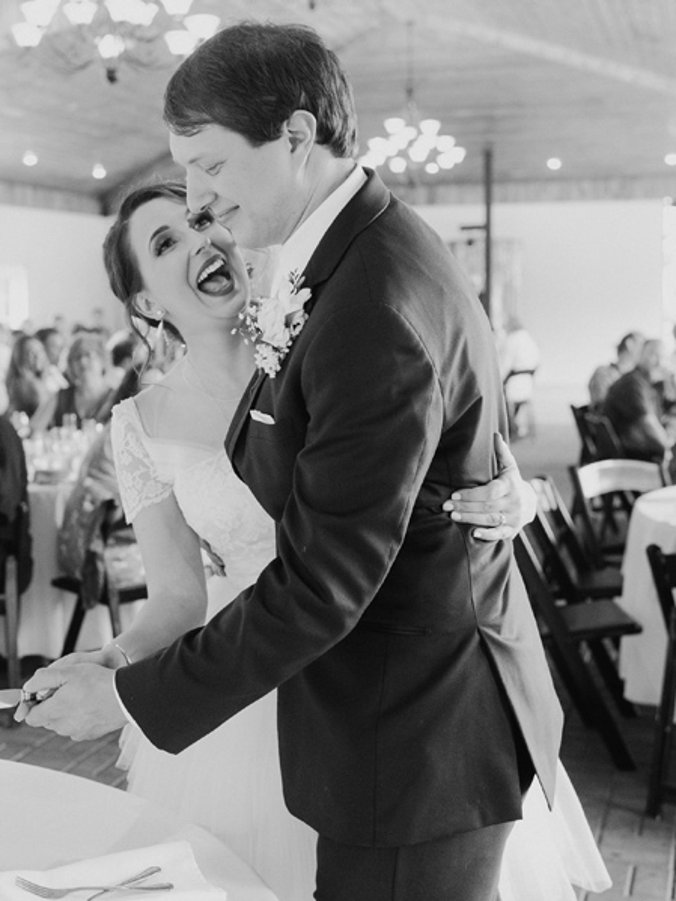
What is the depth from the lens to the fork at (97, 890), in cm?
130.7
